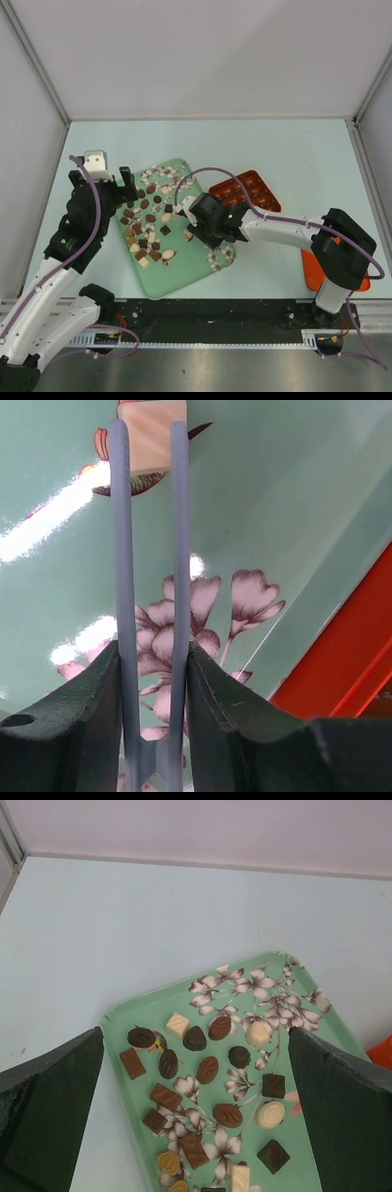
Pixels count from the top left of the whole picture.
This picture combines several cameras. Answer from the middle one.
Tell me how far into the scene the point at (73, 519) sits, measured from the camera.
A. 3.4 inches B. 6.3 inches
B
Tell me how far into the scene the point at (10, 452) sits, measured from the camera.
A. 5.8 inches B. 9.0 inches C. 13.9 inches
A
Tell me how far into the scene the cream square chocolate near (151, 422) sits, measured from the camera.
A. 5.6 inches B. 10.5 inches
A
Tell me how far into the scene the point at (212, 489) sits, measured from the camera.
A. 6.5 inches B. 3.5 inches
A
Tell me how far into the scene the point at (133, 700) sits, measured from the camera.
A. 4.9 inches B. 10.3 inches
A
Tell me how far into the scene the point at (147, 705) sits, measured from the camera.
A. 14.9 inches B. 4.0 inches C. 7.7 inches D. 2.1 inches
C
